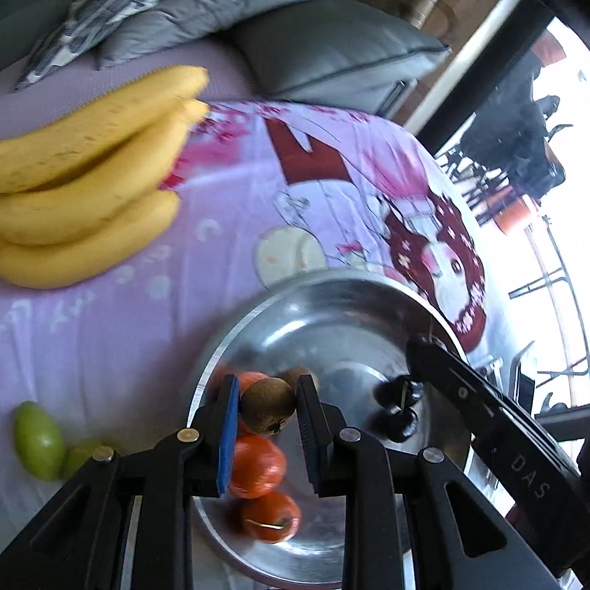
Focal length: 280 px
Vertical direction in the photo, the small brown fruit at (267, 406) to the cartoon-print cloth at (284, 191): up.
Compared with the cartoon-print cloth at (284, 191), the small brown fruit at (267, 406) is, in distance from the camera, closer.
